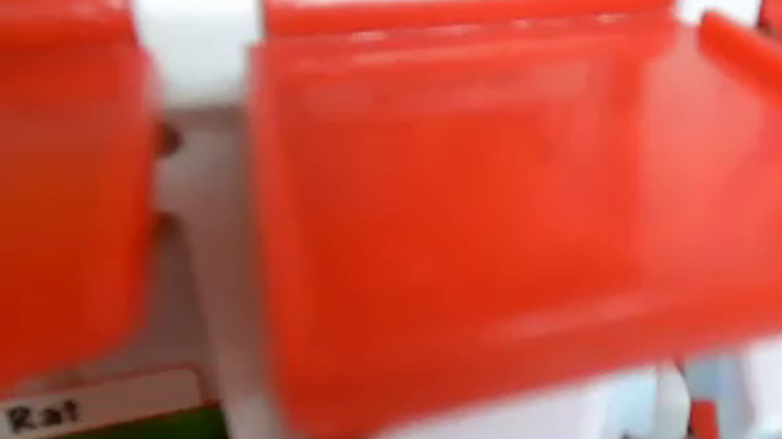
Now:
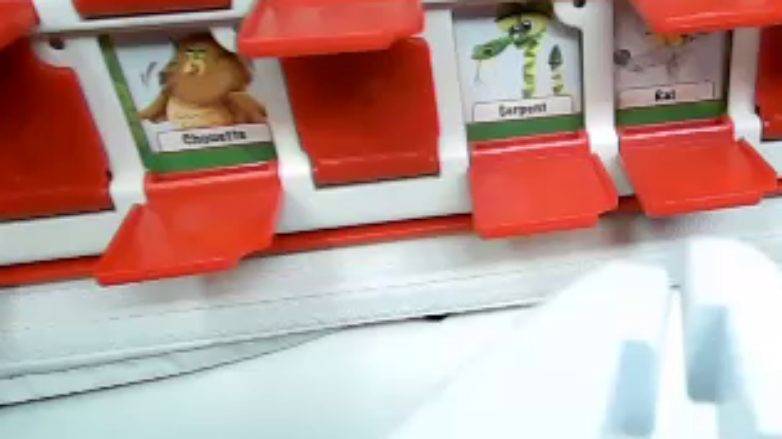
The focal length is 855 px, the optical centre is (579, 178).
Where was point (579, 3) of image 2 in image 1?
out of view
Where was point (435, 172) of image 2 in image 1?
out of view
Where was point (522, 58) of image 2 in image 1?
out of view
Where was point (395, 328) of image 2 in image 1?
out of view
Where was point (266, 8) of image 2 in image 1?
out of view
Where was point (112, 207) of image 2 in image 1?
out of view
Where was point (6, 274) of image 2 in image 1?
out of view
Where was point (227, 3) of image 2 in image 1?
out of view
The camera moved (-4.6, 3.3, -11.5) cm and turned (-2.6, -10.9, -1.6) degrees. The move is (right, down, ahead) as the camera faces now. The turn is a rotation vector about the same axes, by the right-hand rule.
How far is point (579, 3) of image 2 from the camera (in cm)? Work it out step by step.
In image 1: out of view, so can't triangulate
Depth: about 17.1 cm
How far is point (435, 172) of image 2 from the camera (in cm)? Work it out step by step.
In image 1: out of view, so can't triangulate
Depth: about 18.0 cm
